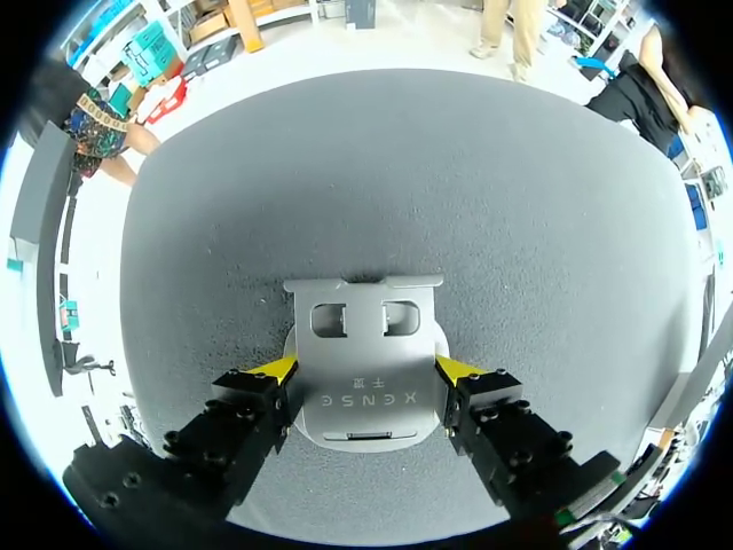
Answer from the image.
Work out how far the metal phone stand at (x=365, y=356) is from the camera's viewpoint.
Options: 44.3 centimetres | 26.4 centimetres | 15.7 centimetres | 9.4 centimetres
9.4 centimetres
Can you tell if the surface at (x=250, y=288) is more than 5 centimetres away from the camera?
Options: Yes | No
Yes
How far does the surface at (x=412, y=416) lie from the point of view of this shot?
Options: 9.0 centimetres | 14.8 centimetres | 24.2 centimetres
9.0 centimetres
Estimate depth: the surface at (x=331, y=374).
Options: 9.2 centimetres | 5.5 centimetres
9.2 centimetres
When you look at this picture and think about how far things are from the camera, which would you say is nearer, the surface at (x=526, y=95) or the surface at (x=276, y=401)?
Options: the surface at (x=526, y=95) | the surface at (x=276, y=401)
the surface at (x=276, y=401)
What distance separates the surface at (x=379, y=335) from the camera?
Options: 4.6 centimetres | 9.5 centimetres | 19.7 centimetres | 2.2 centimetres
9.5 centimetres
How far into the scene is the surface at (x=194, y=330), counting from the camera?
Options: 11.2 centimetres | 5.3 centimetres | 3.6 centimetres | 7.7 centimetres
11.2 centimetres
